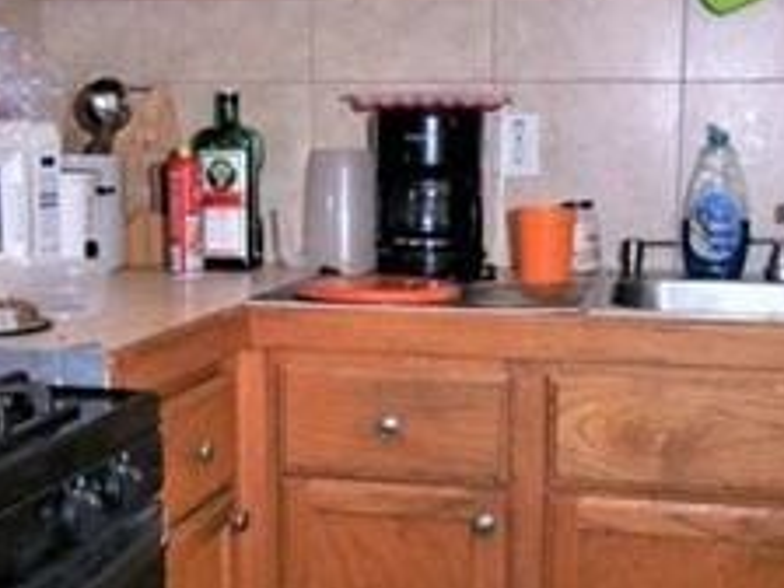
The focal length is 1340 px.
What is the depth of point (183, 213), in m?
2.166
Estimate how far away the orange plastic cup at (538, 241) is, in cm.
210.2
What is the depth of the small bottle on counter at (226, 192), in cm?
218.2
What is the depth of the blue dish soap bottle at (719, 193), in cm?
210.2
